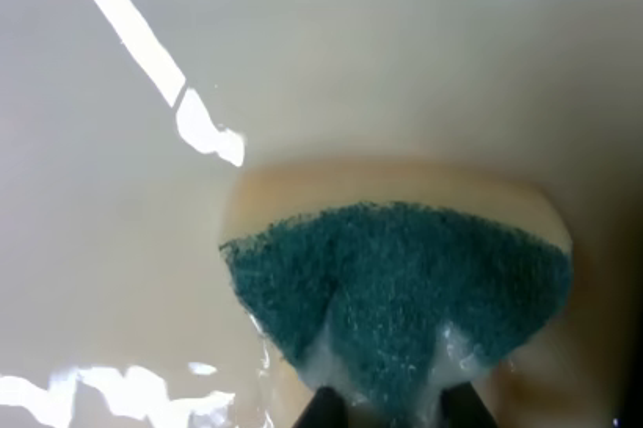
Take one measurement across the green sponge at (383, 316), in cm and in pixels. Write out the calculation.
Physical span ≈ 4.4 cm
Edges: (365, 407), (415, 164)
Span in the image = sqrt((415 - 365)^2 + (407 - 164)^2) = 248 px
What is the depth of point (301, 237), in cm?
7.9
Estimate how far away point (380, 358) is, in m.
0.081
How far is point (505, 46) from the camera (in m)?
0.094
